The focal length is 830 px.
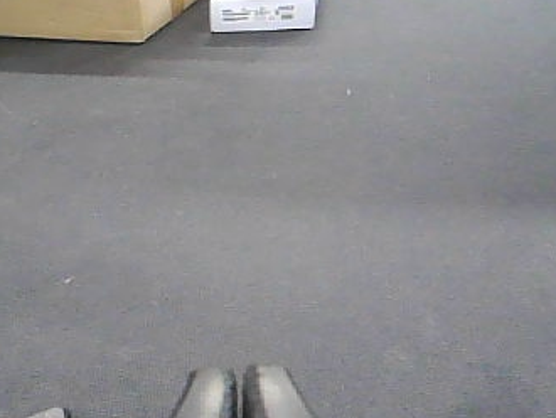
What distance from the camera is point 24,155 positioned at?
82.7 centimetres

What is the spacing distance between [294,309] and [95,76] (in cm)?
54.0

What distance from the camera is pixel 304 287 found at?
1.993 ft

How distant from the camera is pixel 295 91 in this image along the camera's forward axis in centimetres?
93.5

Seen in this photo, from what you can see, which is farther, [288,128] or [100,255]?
[288,128]

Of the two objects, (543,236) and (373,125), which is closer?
(543,236)

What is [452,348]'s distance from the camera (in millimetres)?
542

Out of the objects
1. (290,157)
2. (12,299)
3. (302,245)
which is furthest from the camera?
(290,157)

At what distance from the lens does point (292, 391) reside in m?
0.116

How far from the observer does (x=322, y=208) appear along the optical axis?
70.5cm

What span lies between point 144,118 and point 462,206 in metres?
0.366

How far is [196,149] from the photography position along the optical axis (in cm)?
81.8

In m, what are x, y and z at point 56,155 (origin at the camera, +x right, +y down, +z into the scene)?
(-0.221, -0.053, 0.823)

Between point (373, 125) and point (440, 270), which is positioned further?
point (373, 125)

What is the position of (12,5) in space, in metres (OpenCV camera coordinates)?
(-0.363, -0.278, 1.131)

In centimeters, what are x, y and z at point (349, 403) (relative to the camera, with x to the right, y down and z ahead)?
(4.3, 11.7, 50.2)

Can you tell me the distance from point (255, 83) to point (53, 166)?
0.273 meters

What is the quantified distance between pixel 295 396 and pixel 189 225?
0.584 metres

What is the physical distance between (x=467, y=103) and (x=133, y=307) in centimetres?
45.3

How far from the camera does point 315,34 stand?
110.2 cm

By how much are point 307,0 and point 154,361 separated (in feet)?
2.259

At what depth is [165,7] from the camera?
1.158m

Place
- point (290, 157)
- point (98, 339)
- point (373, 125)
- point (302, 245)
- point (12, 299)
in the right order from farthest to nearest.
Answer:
point (373, 125), point (290, 157), point (302, 245), point (12, 299), point (98, 339)
